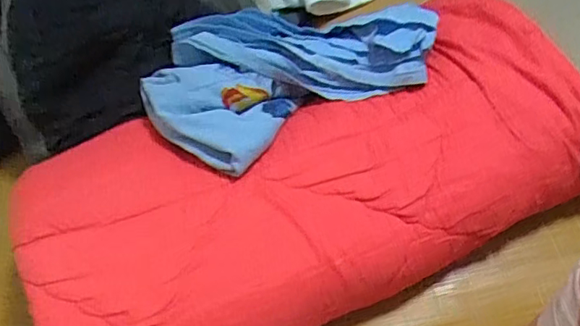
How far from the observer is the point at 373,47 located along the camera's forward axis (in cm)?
84.7

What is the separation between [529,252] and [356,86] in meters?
0.37

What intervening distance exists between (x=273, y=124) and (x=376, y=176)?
0.581ft

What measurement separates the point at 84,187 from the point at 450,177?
1.622ft

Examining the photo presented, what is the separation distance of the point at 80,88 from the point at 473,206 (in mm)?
607

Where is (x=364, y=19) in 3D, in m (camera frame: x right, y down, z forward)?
(0.123, -0.235, 0.870)

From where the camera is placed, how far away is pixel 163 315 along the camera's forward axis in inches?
24.97

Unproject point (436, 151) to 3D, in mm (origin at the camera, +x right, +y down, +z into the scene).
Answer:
(211, -17, 763)

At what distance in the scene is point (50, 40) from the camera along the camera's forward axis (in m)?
0.84

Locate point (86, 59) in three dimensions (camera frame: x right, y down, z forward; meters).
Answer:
(-0.321, -0.163, 0.836)

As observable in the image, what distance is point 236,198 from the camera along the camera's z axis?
719 mm

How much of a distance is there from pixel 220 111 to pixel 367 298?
13.55 inches

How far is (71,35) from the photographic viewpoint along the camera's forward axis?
820mm

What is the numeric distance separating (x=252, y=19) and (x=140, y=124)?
266 millimetres

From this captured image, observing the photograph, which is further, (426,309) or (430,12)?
(430,12)

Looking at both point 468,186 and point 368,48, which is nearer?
point 468,186

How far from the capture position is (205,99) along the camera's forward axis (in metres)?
0.80

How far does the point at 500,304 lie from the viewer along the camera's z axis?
78.2 centimetres

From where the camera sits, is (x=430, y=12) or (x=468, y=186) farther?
(x=430, y=12)

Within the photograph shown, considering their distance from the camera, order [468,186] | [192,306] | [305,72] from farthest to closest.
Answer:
[305,72]
[468,186]
[192,306]

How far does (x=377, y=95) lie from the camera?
836mm

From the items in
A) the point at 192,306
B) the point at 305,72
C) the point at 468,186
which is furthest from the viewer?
the point at 305,72

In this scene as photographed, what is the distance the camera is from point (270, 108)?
0.84 m
